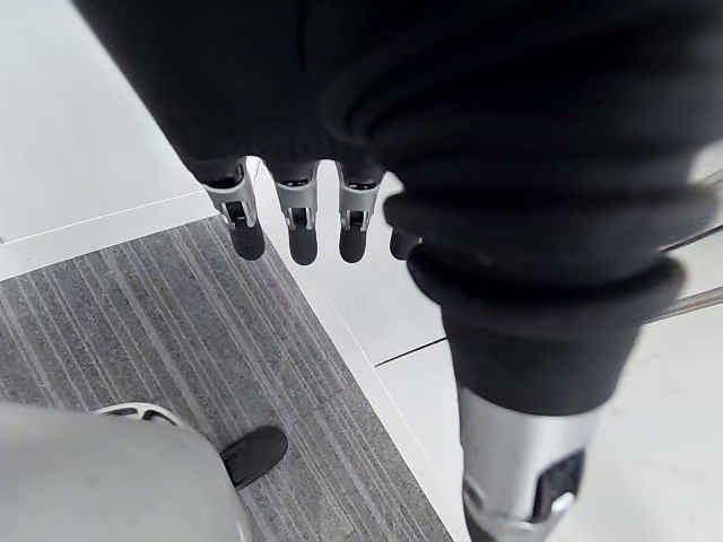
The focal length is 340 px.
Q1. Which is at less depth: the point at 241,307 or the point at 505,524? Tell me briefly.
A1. the point at 505,524

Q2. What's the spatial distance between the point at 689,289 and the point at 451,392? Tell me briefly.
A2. Roughly 32.9 centimeters.

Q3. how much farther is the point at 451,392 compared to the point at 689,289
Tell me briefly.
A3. 27.9 centimeters.

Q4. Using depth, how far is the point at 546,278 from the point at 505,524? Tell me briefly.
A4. Roughly 5.0 centimeters in a straight line.

